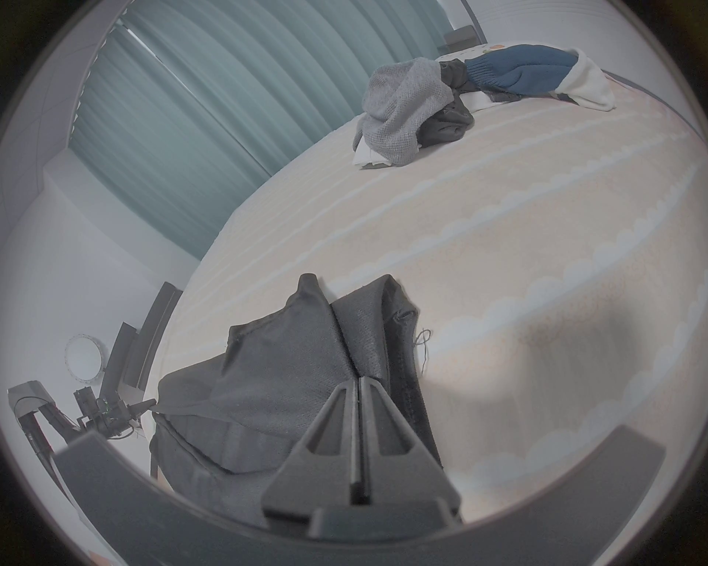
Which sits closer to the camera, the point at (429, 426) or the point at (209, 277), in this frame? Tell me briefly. I'd say the point at (429, 426).
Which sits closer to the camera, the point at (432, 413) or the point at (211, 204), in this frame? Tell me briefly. I'd say the point at (432, 413).
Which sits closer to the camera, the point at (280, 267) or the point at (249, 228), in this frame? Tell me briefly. I'd say the point at (280, 267).
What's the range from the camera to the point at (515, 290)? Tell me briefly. It's roughly 0.09 m from the lens.
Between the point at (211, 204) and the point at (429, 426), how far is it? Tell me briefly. That's roughly 2.29 m.
